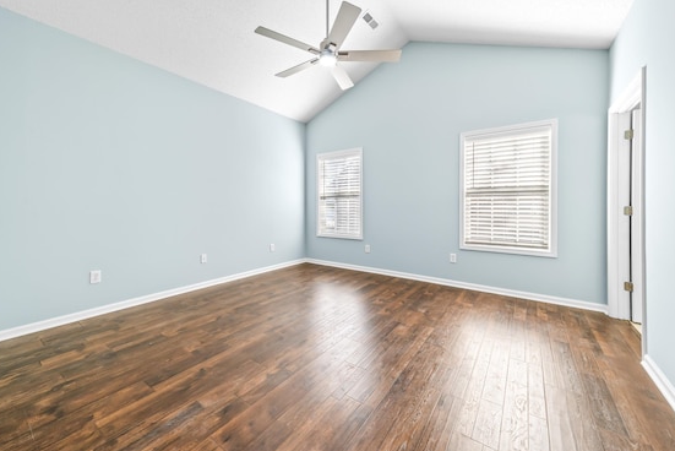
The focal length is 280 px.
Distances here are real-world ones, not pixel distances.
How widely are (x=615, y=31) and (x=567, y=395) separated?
127 inches

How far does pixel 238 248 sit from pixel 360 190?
222 centimetres

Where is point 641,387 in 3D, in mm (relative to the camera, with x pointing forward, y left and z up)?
(1747, -1860, -994)

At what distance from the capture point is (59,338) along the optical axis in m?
2.38

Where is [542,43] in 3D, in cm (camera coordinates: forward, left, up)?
(315, -231, 206)

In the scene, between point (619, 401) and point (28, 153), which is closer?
point (619, 401)

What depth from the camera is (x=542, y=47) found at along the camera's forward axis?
3221mm

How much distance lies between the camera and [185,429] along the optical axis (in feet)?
4.63

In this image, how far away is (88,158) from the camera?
282 centimetres

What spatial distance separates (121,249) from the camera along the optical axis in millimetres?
3085

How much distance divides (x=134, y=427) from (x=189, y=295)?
2276mm

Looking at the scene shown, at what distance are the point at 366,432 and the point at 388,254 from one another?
3.22 metres

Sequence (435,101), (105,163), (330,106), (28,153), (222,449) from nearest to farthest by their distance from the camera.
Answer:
(222,449), (28,153), (105,163), (435,101), (330,106)

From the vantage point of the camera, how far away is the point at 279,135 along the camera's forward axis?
497 cm

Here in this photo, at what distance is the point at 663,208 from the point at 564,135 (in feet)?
5.67

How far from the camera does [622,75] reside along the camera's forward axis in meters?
2.48

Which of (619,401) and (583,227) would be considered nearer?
(619,401)

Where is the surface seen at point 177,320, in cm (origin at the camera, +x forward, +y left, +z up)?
(278, 161, -95)

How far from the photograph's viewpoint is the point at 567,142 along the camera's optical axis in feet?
10.3

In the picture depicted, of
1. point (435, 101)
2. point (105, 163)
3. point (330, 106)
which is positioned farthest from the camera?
point (330, 106)

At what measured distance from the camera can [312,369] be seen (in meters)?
1.94

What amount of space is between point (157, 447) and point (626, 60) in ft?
14.0

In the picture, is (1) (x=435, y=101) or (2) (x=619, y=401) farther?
(1) (x=435, y=101)
